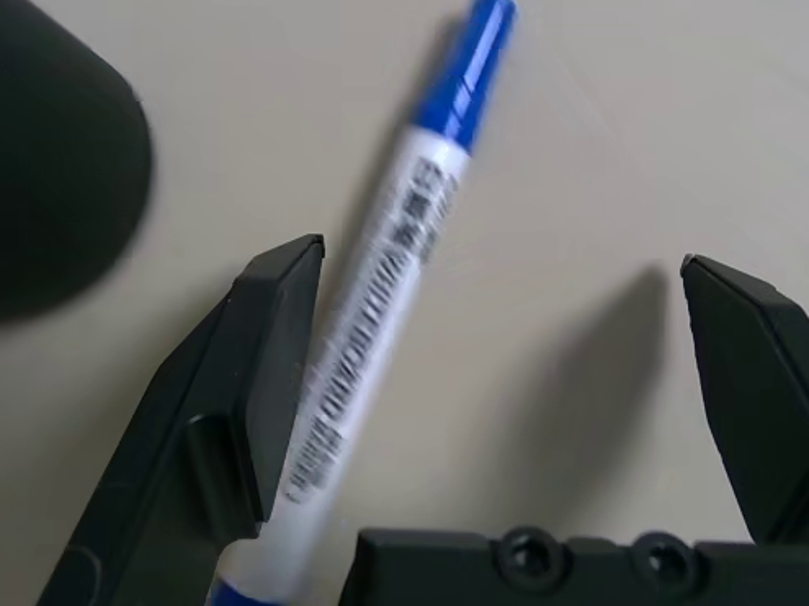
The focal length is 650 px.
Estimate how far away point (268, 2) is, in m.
0.140
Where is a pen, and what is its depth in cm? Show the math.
Pixel: (262, 570)
Endpoints: (337, 300), (403, 326)
Size in the image = √((403 − 337)² + (326 − 300)²) = 71 px
Real size ≈ 1.4 cm
Distance = focal length × real size ÷ size in the image = 650 × 1.4 ÷ 71 = 12.8 cm
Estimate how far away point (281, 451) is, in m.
0.095
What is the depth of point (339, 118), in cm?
13.8
